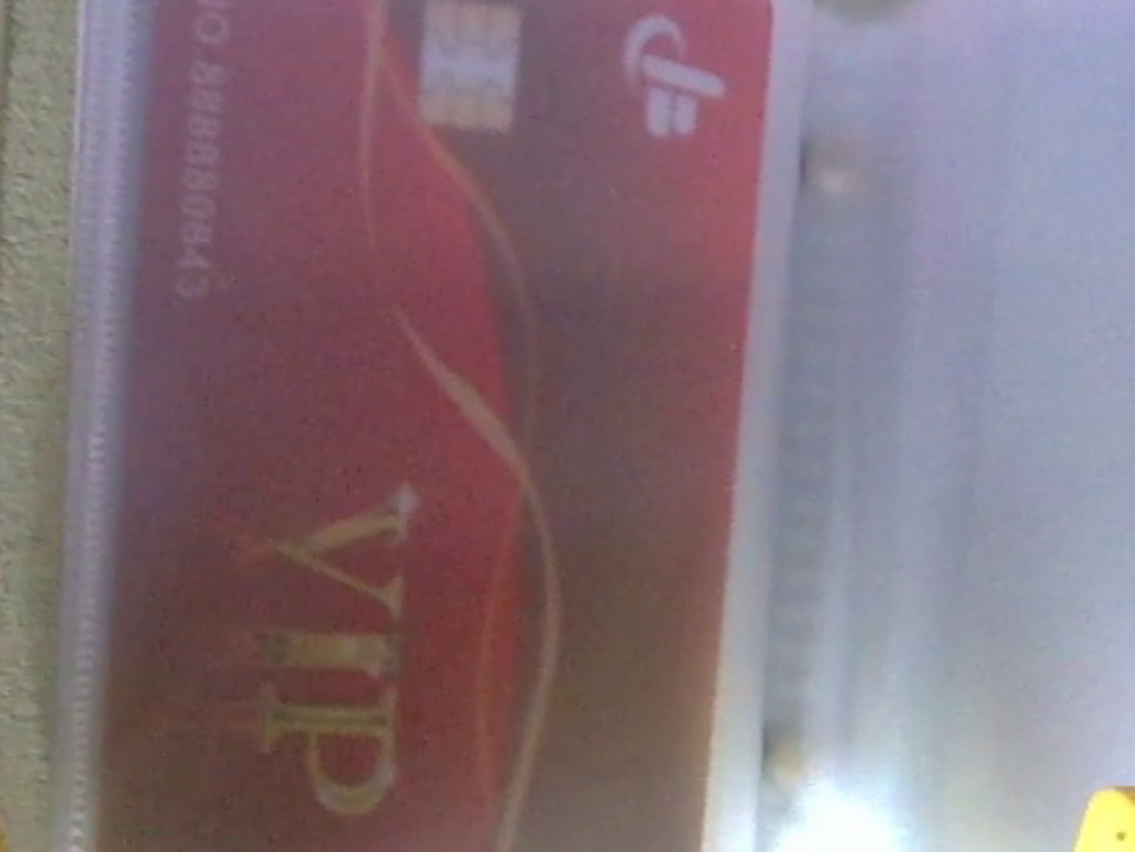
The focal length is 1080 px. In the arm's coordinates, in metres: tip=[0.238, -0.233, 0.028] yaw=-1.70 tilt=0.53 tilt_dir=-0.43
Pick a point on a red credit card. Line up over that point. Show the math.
Red credit card: at (452, 171)
Spot straight below the gripper: (527, 762)
Offset right in the image ≈ -0.008 m
Offset up in the image ≈ 0.053 m
Image right, in the arm's axes = (cos(yaw), sin(yaw)) = (cos(-1.70), sin(-1.70)) = (-0.129, -0.992)
Image up, in the arm's axes = (-sin(yaw), cos(yaw)) = (0.992, -0.129)
Move = offset right × image right + offset up × image up = -0.008 × (-0.129, -0.992) + 0.053 × (0.992, -0.129) = (0.054, 0.001) m
New position = tip + move = (0.238, -0.233) + (0.054, 0.001) = (0.292, -0.232) m
Length of the move = √(0.054² + 0.001²) = 0.054 m
Already lined up (within 0.02 m)? 0.054 ≥ 0.02, so no
